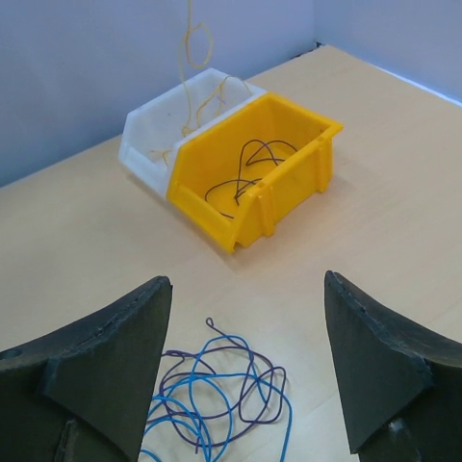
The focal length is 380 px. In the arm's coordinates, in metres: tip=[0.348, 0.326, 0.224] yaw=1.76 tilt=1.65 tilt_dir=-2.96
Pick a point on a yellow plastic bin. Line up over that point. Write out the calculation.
Yellow plastic bin: at (240, 177)
Spot straight below the gripper: (286, 439)
Error right in the image ≈ -0.042 m
Error up in the image ≈ 0.301 m
Image right, in the arm's axes = (cos(yaw), sin(yaw)) = (cos(1.76), sin(1.76)) = (-0.188, 0.982)
Image up, in the arm's axes = (-sin(yaw), cos(yaw)) = (-0.982, -0.188)
Move = error right × image right + error up × image up = -0.042 × (-0.188, 0.982) + 0.301 × (-0.982, -0.188) = (-0.288, -0.098) m
New position = tip + move = (0.348, 0.326) + (-0.288, -0.098) = (0.060, 0.228) m
Length of the move = √((-0.288)² + (-0.098)²) = 0.304 m
Lined up before moving (within 0.02 m)? 0.304 ≥ 0.02, so no
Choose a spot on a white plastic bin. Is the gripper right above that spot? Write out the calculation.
White plastic bin: at (152, 130)
Spot straight below the gripper: (286, 439)
Error right in the image ≈ -0.158 m
Error up in the image ≈ 0.370 m
Image right, in the arm's axes = (cos(yaw), sin(yaw)) = (cos(1.76), sin(1.76)) = (-0.188, 0.982)
Image up, in the arm's axes = (-sin(yaw), cos(yaw)) = (-0.982, -0.188)
Move = error right × image right + error up × image up = -0.158 × (-0.188, 0.982) + 0.370 × (-0.982, -0.188) = (-0.334, -0.225) m
New position = tip + move = (0.348, 0.326) + (-0.334, -0.225) = (0.014, 0.101) m
Length of the move = √((-0.334)² + (-0.225)²) = 0.403 m
Lined up (within 0.02 m)? 0.403 ≥ 0.02, so no
